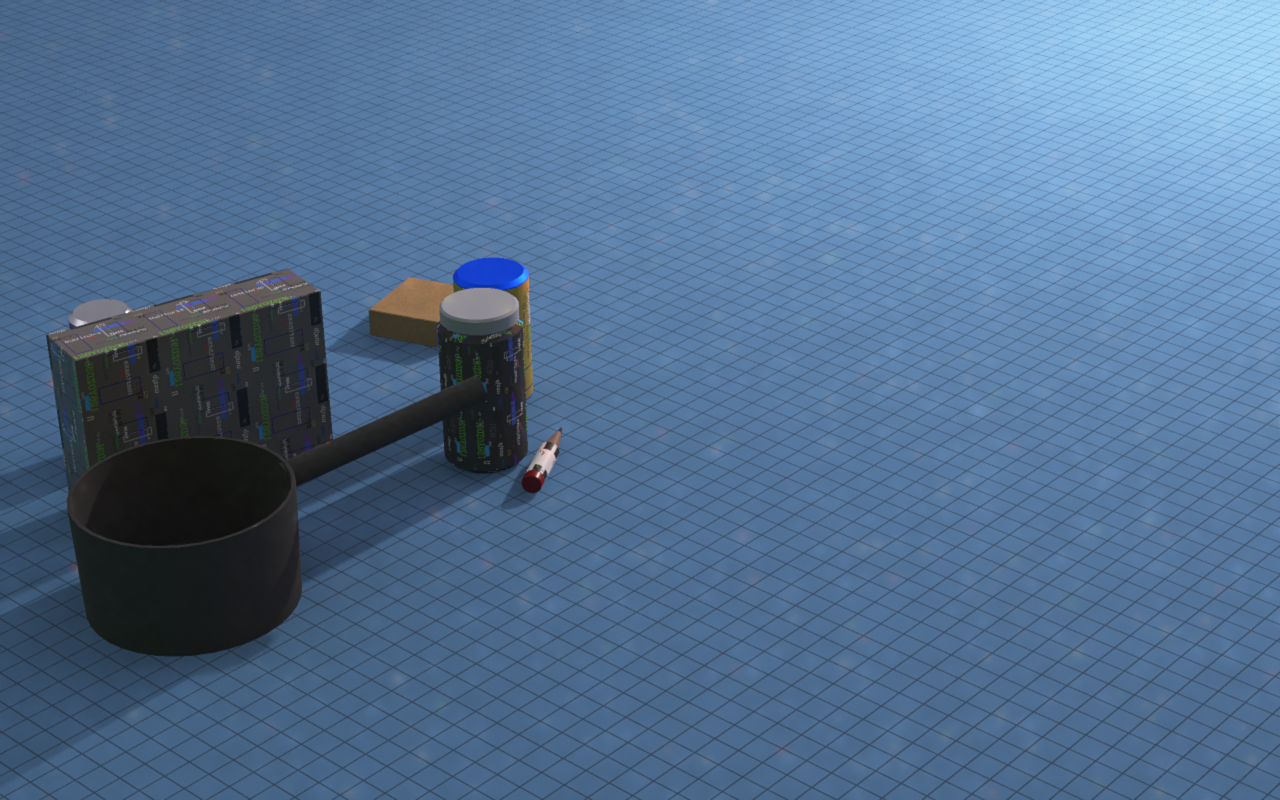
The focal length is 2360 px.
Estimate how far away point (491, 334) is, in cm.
192.3
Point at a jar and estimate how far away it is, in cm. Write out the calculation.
Pixel: (498, 363)
Edges: (477, 288), (488, 473)
Size in pixels = sqrt((488 - 477)^2 + (473 - 288)^2) = 185 px
Actual size: about 15.6 cm
Distance from the camera = focal length * actual size / size in pixels = 2360 * 15.6 / 185 = 199.0 cm
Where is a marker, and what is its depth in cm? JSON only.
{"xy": [542, 464], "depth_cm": 196.2}
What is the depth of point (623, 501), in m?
1.938
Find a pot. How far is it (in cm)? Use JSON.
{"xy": [206, 506], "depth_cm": 187.2}
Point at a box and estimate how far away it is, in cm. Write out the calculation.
Pixel: (196, 372)
Edges: (55, 397), (325, 358)
Size in pixels = sqrt((325 - 55)^2 + (397 - 358)^2) = 273 px
Actual size: about 22.2 cm
Distance from the camera = focal length * actual size / size in pixels = 2360 * 22.2 / 273 = 191.9 cm
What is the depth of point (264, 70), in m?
2.886
